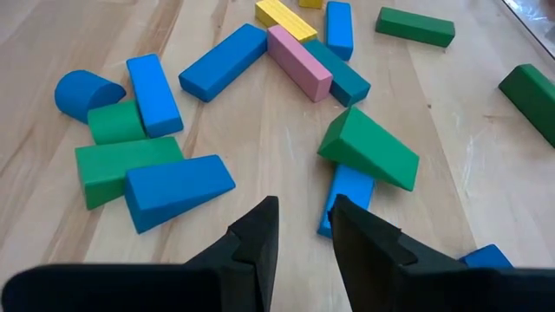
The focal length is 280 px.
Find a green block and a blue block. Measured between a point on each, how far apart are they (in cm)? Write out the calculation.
Green block: at (359, 146), depth ≈ 17.0 cm
Blue block: at (214, 70), depth ≈ 22.4 cm
Difference across the image ≈ 11.8 cm
Depth difference = 22.4 - 17.0 = 5.4 cm
Distance = √(difference across the image² + depth difference²) = √(11.8² + 5.4²) = 13.0 cm
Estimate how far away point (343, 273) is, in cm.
8.9
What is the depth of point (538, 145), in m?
0.223
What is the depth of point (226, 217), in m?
0.175
